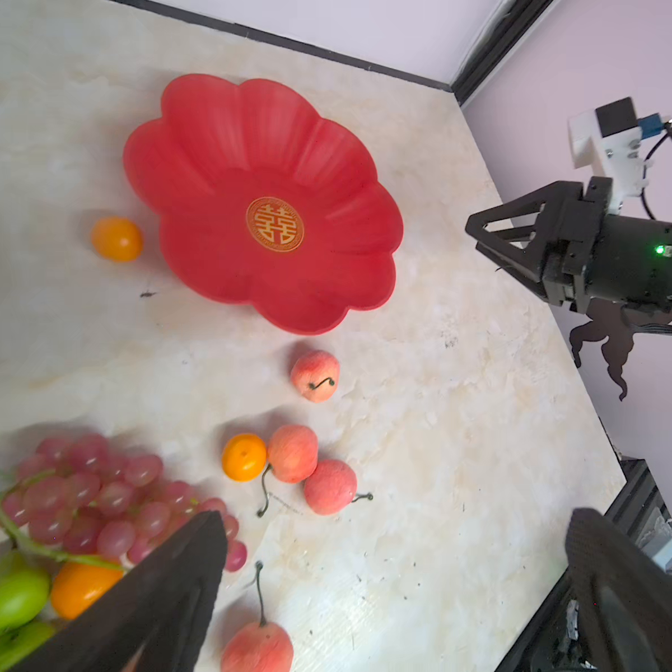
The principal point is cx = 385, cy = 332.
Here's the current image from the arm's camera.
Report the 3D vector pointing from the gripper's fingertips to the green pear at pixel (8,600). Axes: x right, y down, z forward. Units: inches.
(-7.8, 3.3, 3.9)
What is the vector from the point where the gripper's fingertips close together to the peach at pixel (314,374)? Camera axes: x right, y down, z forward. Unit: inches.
(-2.6, -0.3, 9.0)
